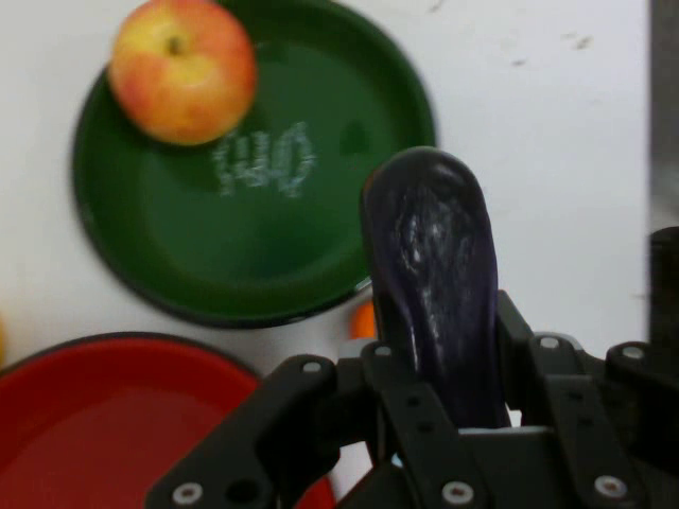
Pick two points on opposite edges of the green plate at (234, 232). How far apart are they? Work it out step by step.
True size ≈ 21.7 cm
Opposite edges: (102, 257), (415, 76)
Size in the image = sqrt((415 - 102)^2 + (257 - 76)^2) = 362 px
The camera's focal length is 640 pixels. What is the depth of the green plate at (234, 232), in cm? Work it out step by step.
Depth = focal length * true size / size in the image = 640 * 21.7 / 362 = 38.4 cm
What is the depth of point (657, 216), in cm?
98.2
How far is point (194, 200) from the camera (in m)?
0.403
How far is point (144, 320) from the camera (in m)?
0.384
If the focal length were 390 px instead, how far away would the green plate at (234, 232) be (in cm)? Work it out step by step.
Depth = focal length * true size / size in the image = 390 * 21.7 / 362 = 23.4 cm
